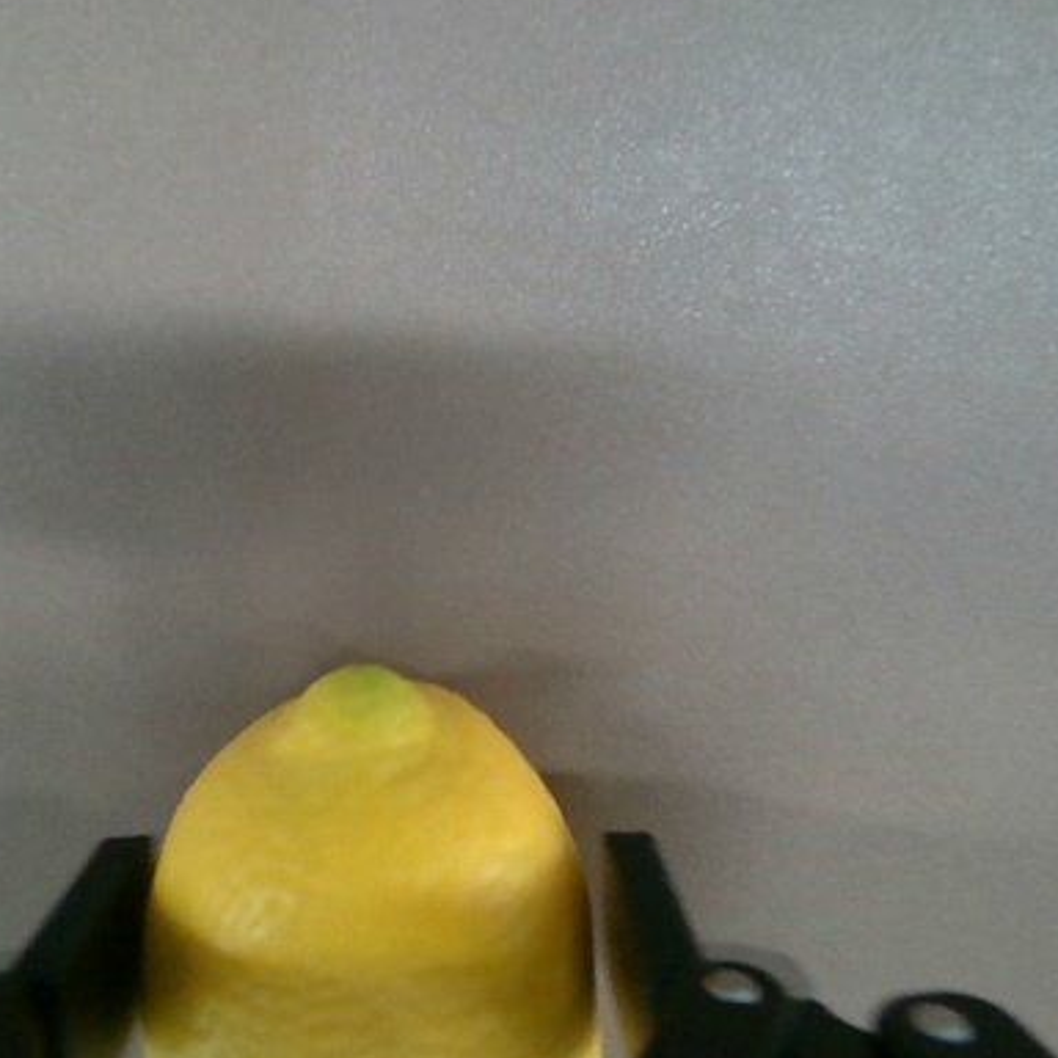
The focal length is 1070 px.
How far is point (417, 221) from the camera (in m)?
0.160
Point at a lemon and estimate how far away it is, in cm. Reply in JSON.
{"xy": [370, 951], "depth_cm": 12.5}
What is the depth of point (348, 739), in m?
0.141
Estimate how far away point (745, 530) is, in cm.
16.4
